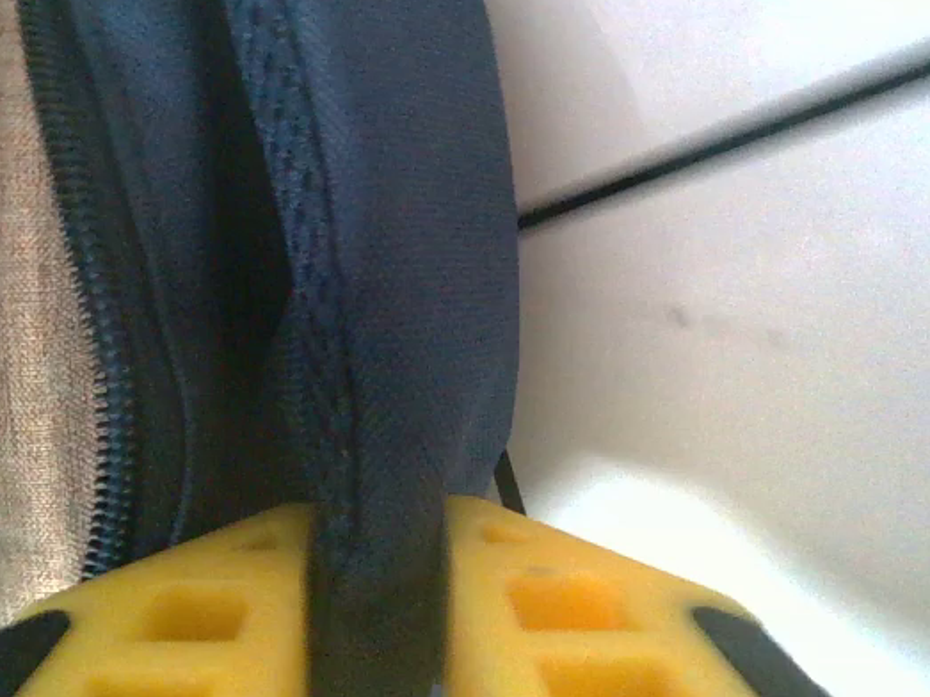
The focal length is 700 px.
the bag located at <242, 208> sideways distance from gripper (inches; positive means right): -0.7
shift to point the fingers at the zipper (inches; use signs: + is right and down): [-1.1, -0.7]
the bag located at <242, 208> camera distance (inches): 3.4
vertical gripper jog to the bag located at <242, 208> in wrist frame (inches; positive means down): -1.6
